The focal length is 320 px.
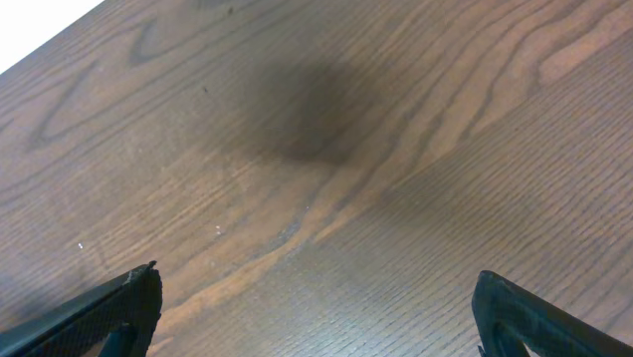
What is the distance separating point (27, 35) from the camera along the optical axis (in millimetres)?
353

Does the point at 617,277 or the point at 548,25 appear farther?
the point at 548,25

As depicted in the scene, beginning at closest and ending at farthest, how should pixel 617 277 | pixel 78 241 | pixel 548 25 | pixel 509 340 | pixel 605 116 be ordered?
pixel 509 340 < pixel 617 277 < pixel 605 116 < pixel 548 25 < pixel 78 241

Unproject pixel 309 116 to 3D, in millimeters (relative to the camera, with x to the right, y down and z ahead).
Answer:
(-7, -55, 283)

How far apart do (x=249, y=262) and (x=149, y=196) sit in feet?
0.37

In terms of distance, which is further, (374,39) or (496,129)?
(374,39)

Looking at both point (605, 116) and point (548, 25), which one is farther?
point (548, 25)

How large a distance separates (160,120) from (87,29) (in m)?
0.15

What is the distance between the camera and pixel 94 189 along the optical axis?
0.993 feet

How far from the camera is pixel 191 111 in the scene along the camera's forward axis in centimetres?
30.3

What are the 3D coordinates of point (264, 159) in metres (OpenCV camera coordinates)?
(-0.046, -0.017, 0.282)

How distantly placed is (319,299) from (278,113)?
161mm

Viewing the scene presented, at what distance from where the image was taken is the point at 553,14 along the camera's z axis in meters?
0.27

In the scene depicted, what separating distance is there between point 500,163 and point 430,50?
0.366 ft

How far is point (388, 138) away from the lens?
0.27m

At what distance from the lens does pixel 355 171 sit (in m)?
0.27

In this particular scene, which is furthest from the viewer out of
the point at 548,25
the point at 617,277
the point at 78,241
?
the point at 78,241

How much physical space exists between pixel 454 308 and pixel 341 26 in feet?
0.83

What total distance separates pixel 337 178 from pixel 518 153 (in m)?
0.14

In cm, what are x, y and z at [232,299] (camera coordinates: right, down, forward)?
(-6.8, 9.8, 26.1)

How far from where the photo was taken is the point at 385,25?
0.951 feet

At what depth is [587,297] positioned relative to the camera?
222 mm

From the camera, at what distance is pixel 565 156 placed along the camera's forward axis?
243 mm
